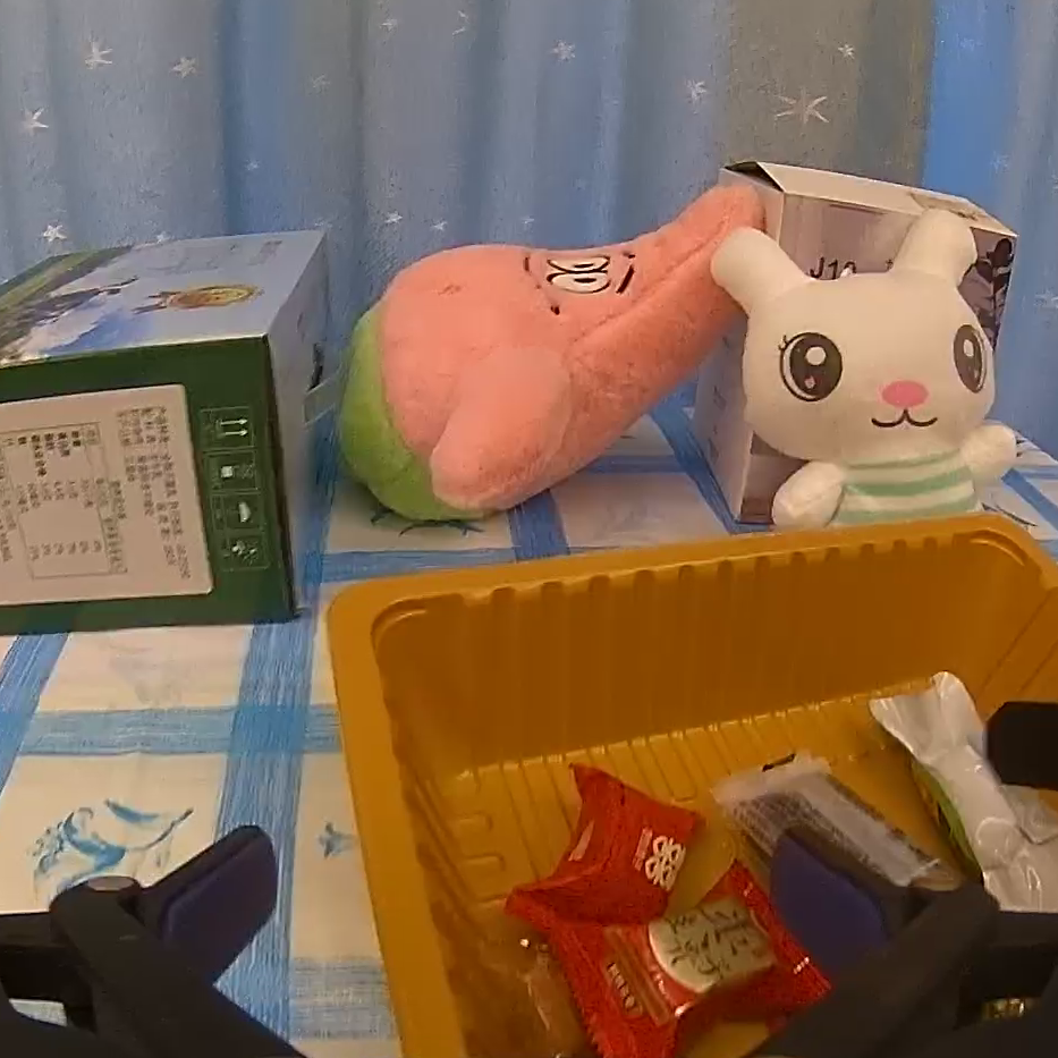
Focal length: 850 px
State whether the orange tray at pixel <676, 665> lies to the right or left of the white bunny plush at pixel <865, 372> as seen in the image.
Left
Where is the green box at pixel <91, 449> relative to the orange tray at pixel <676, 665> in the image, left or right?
Left
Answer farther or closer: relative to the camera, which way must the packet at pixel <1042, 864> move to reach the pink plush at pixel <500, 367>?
Farther
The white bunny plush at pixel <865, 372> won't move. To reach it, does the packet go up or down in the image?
Up
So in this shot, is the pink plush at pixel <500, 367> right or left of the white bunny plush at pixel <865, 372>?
Left
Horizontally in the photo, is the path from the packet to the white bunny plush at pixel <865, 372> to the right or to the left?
Left
